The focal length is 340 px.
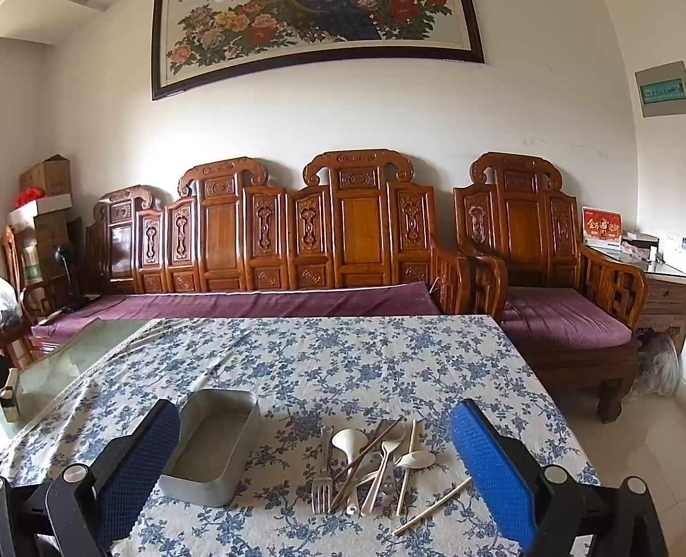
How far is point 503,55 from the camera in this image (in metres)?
1.331

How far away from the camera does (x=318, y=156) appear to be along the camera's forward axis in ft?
5.087

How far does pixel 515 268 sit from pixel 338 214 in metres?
0.901

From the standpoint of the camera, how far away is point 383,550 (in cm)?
28.6

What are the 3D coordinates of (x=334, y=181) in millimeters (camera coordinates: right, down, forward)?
(-36, -469, 1563)

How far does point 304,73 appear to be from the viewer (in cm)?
148.0

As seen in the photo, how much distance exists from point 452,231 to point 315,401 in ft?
4.145

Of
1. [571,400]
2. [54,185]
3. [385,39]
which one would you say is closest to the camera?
[571,400]

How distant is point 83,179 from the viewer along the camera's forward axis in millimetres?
1704

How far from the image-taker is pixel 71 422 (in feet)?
1.492

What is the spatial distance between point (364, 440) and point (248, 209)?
4.579ft

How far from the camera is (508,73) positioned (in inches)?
53.41

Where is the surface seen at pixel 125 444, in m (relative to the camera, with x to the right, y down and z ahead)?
(-0.062, 0.047, 0.072)

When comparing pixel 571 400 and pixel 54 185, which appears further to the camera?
pixel 54 185

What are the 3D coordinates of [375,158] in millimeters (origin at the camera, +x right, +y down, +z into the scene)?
(161, -574, 1521)

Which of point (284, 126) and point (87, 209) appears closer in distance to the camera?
point (284, 126)

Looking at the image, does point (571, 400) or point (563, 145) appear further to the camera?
point (563, 145)

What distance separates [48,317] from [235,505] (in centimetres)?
174.1

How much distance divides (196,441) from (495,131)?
174.8cm

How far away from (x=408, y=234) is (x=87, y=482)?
5.106 ft

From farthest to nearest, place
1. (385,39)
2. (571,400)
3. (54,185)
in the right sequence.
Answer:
(54,185) → (385,39) → (571,400)

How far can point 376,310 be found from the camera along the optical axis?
127.2cm

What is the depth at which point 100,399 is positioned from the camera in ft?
1.817
